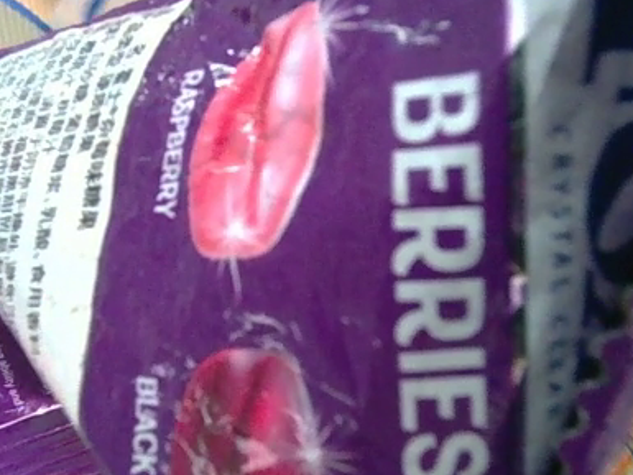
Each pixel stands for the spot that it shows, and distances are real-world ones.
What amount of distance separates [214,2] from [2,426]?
6.9 centimetres

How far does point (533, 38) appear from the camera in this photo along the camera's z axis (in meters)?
0.05

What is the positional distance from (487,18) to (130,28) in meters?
0.04

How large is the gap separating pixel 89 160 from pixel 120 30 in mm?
17

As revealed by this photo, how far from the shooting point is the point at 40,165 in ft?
0.22

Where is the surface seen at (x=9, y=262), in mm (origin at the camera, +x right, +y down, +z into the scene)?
(-32, 3, 65)

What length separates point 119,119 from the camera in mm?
63

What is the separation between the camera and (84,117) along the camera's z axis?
2.57 inches

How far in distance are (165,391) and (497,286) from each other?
0.03m

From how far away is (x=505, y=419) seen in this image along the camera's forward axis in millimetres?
47

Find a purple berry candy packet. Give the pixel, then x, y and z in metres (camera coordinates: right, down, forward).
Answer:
(319, 270), at (0.000, 0.003, 0.050)

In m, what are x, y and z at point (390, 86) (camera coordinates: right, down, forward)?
(0.005, -0.011, 0.049)

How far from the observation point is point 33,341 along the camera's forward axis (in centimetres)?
6.3

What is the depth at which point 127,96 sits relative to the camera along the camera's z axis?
6.4cm

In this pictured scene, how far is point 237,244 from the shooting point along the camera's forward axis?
53 mm
